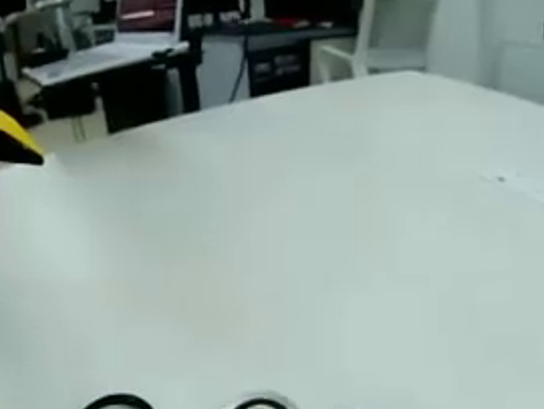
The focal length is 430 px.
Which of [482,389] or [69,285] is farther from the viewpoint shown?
[69,285]

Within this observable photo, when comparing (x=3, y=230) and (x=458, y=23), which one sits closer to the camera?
(x=3, y=230)

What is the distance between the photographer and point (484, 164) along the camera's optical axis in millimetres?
527

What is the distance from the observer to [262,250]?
34.9 centimetres

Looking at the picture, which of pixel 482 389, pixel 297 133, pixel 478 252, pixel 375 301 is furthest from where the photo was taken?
pixel 297 133

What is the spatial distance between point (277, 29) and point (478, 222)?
2003 millimetres

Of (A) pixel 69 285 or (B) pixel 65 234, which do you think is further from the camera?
(B) pixel 65 234

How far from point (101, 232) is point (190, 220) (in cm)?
8.3

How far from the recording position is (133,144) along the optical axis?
22.76 inches

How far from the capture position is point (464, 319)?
276mm

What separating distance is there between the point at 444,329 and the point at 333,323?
79mm

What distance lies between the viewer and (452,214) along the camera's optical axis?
408 mm

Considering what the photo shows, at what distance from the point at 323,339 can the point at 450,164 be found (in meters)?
0.357

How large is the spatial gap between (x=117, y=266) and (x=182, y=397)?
14.2cm

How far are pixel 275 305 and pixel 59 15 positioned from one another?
3.913 metres

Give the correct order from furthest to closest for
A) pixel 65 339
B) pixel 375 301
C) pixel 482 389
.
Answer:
pixel 375 301 > pixel 65 339 > pixel 482 389

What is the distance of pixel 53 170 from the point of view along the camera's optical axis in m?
0.500

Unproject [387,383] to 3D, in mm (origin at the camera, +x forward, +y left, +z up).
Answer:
(230, -73, -103)

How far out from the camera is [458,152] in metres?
0.563

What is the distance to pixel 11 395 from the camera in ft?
0.651

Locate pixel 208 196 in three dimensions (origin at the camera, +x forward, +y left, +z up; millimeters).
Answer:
(431, 65, 8)

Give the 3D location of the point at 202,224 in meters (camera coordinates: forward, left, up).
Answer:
(0.384, 0.063, -0.018)

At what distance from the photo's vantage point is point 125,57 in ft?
2.128
